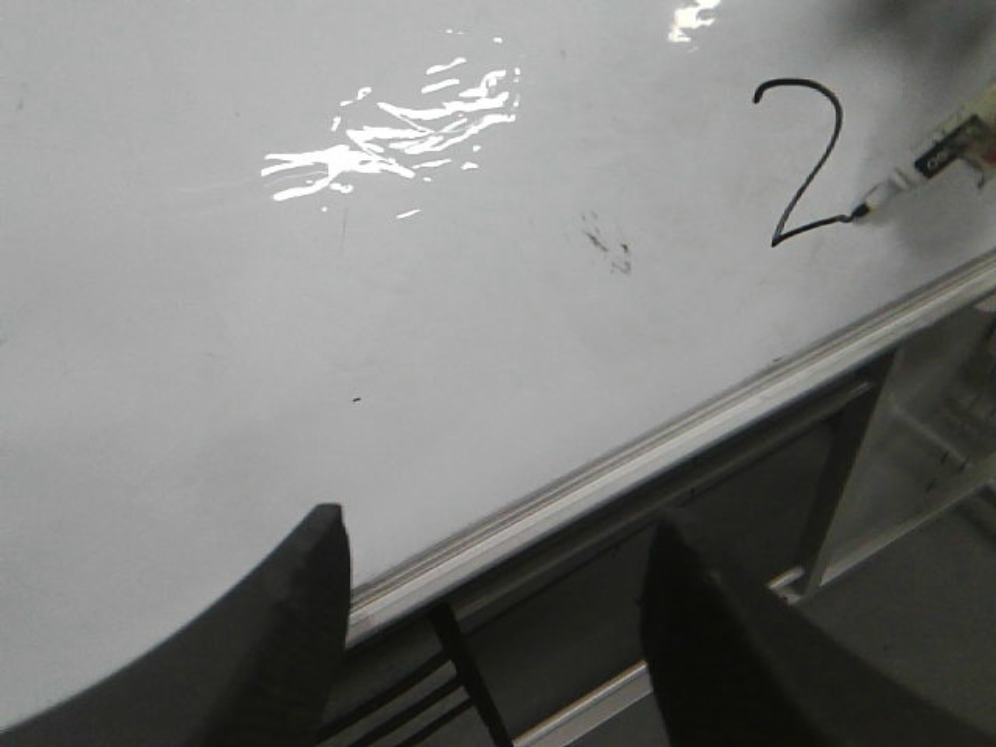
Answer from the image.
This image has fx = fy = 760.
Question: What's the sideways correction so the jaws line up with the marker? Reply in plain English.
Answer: Compared with the fingertips, the marker sits off to the side by 18.3 centimeters right.

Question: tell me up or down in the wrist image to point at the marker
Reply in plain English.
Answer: For the jaws to point directly at the marker, the camera frame direction is up.

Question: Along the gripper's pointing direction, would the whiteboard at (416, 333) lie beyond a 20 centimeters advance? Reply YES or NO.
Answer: NO

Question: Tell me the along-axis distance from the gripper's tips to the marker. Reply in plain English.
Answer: In the gripper's forward direction, the gap from the tips to the marker measures 20.6 centimeters.

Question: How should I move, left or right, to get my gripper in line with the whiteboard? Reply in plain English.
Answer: Compared with the jaws, the whiteboard is off to the left.

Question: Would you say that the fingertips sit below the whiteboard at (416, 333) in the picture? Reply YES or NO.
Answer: YES.

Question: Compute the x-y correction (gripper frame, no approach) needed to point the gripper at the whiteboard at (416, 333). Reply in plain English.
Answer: To center the whiteboard at (416, 333) on the tool axis, the gripper moves 2.8 centimeters left and 2.4 centimeters down.

